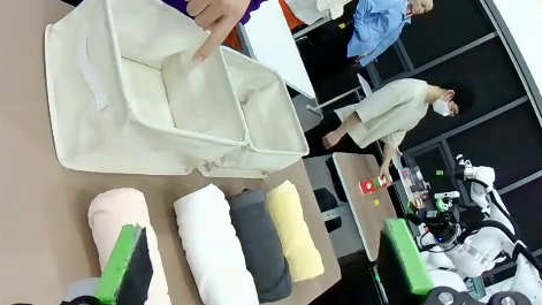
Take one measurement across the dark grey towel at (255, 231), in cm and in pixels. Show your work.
Real size ≈ 20.2 cm
Endpoints: (243, 192), (277, 300)
Apparent size = √((277 - 243)² + (300 - 192)²) = 113 px
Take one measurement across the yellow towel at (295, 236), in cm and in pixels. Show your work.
Real size ≈ 20.8 cm
Endpoints: (279, 187), (309, 277)
Apparent size = √((309 - 279)² + (277 - 187)²) = 95 px
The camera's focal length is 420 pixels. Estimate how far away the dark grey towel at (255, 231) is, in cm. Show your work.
Depth = focal length · real size / apparent size = 420 · 20.2 / 113 = 75.1 cm
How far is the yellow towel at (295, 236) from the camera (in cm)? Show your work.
Depth = focal length · real size / apparent size = 420 · 20.8 / 95 = 92.0 cm
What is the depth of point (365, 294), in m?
1.872
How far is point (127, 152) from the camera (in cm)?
51.2
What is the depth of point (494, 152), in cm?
373.6
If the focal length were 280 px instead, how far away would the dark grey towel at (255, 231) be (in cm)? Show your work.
Depth = focal length · real size / apparent size = 280 · 20.2 / 113 = 50.1 cm
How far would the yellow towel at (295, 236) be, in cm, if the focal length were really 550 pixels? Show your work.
Depth = focal length · real size / apparent size = 550 · 20.8 / 95 = 120.4 cm
